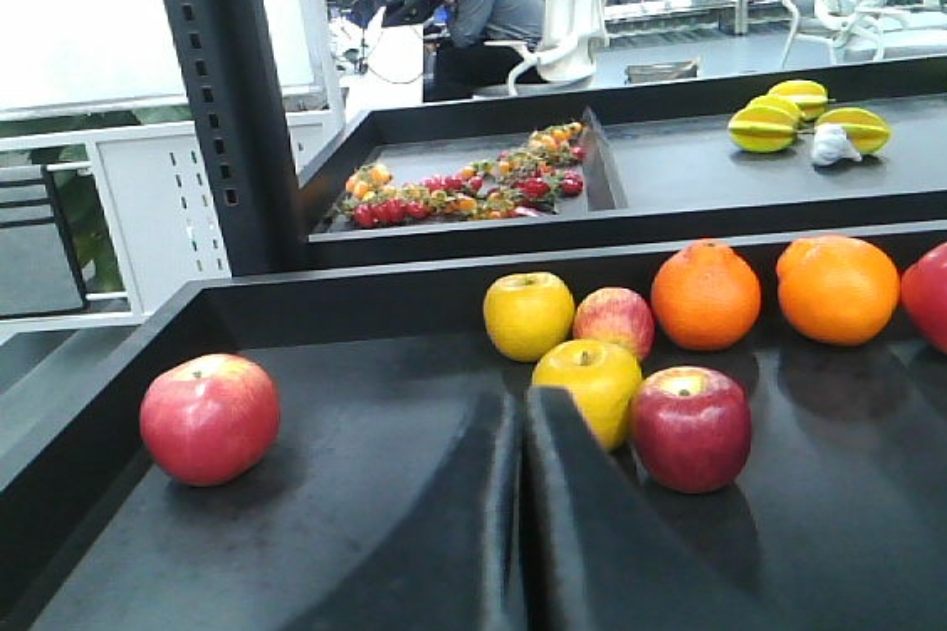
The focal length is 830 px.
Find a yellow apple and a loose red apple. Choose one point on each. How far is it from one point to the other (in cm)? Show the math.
Yellow apple: pixel (586, 383), depth: about 58.4 cm
Loose red apple: pixel (689, 427), depth: about 53.1 cm
Gap across the image: about 6.4 cm
Depth gap = 58.4 - 53.1 = 5.3 cm
Distance = sqrt(gap across the image^2 + depth gap^2) = sqrt(6.4^2 + 5.3^2) = 8.3 cm
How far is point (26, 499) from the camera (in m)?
0.535
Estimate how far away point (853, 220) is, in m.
0.879
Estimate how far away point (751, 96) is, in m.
1.555
